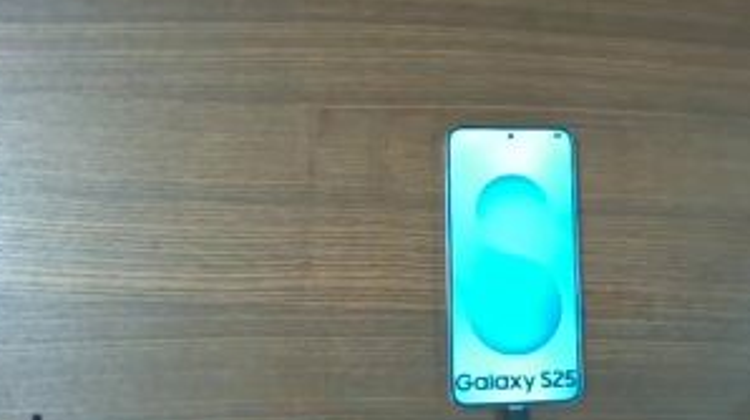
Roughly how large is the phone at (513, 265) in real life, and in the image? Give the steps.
True span ≈ 14.4 cm
Edge pixels: (511, 130), (517, 404)
Span in pixels = √((517 − 511)² + (404 − 130)²) = 274 px
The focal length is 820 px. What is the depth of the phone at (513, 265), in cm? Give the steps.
Distance = focal length × true span / span in pixels = 820 × 14.4 / 274 = 43.1 cm
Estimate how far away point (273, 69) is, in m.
0.430
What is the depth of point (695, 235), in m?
0.458
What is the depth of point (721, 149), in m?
0.467
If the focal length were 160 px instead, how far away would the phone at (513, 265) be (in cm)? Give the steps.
Distance = focal length × true span / span in pixels = 160 × 14.4 / 274 = 8.4 cm
